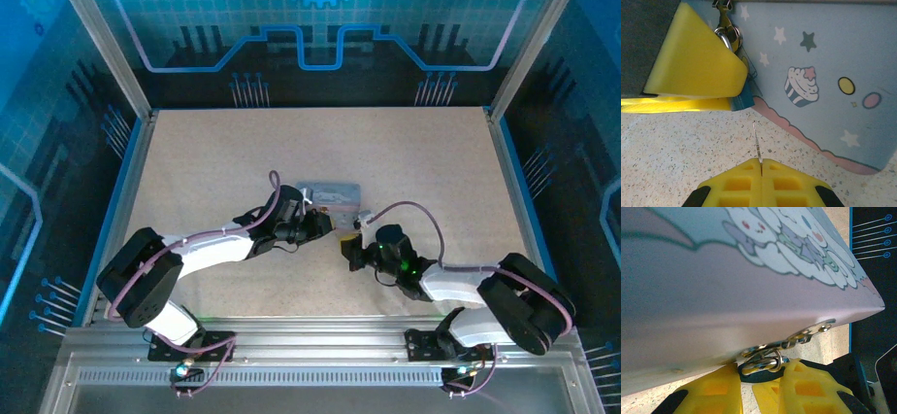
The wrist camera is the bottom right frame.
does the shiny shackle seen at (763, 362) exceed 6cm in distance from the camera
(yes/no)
Yes
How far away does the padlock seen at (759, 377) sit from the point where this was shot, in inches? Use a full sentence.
The z-distance from the camera to the padlock seen at (759, 377) is 3.4in.
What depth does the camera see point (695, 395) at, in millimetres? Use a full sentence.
The z-distance from the camera to point (695, 395) is 59mm.
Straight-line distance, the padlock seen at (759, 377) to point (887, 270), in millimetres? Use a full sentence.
The estimated distance from point (887, 270) to the padlock seen at (759, 377) is 616mm.
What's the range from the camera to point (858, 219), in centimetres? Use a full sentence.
Point (858, 219) has a depth from the camera of 56.3cm.
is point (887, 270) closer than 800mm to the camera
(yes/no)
Yes
